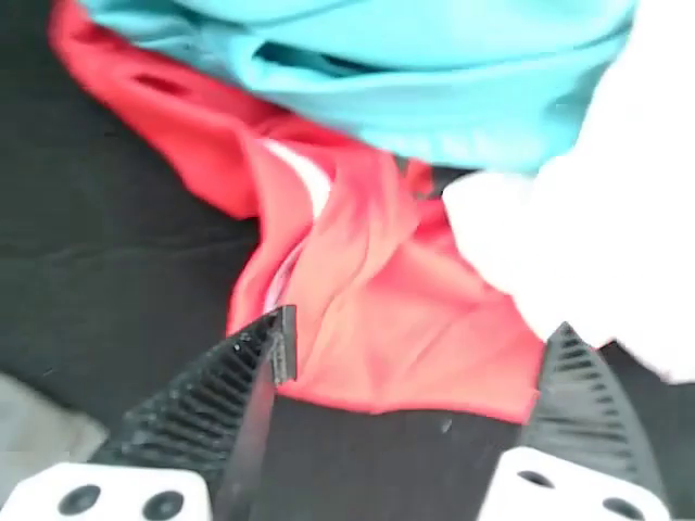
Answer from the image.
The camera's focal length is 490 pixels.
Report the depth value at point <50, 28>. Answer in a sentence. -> The range from the camera to point <50, 28> is 15.9cm.
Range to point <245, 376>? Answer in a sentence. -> Point <245, 376> lies at roughly 10.0cm from the camera.
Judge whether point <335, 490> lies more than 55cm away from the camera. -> no
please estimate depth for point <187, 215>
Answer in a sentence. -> The camera sees point <187, 215> at a depth of 18.3cm.
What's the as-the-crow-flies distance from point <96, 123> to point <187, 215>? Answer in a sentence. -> The distance separating point <96, 123> and point <187, 215> is roughly 4.3cm.
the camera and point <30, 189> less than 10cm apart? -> no
